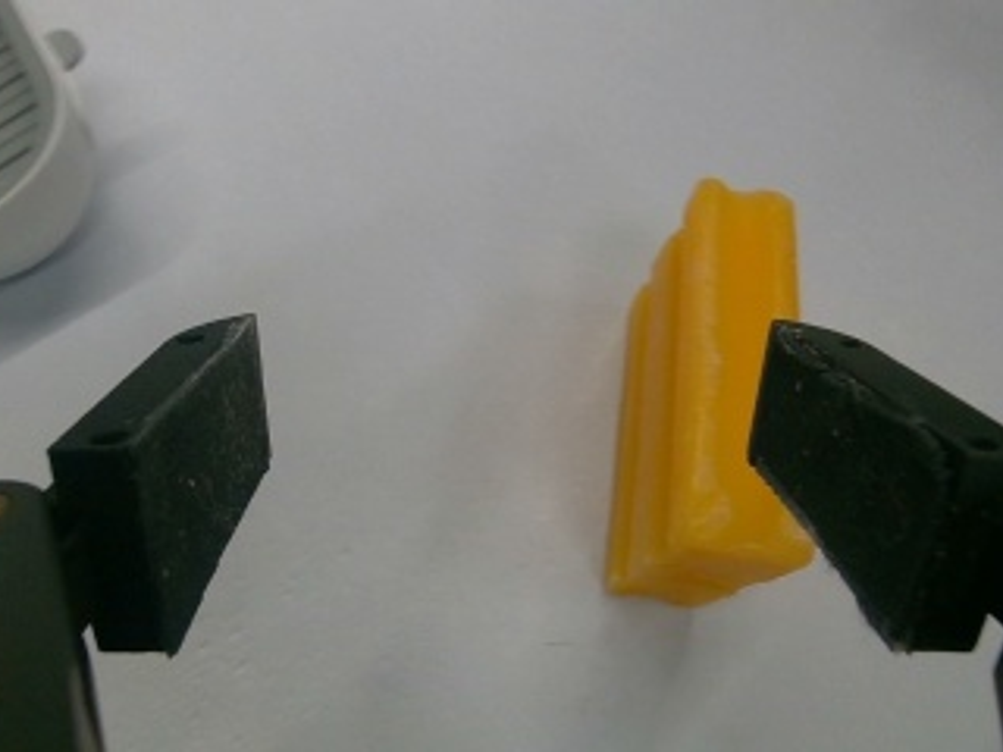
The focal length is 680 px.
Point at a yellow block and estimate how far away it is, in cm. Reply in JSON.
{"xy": [709, 537], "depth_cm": 14.5}
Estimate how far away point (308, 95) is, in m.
0.294
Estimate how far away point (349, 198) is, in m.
0.267
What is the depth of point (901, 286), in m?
0.267
